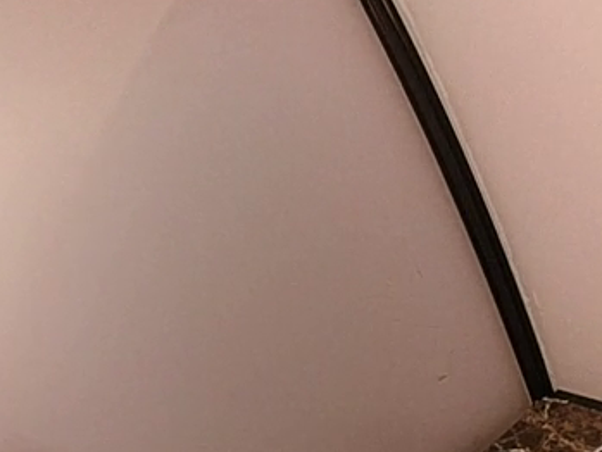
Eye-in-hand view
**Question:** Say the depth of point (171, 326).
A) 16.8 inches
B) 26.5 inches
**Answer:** B) 26.5 inches

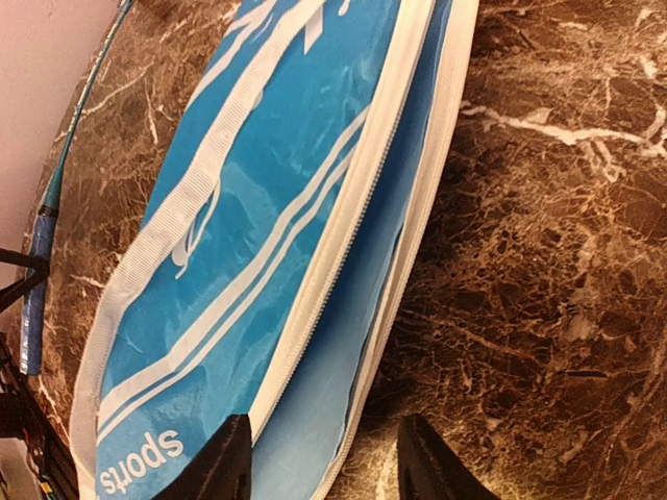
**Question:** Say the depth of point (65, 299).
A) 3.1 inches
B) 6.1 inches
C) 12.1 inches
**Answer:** C) 12.1 inches

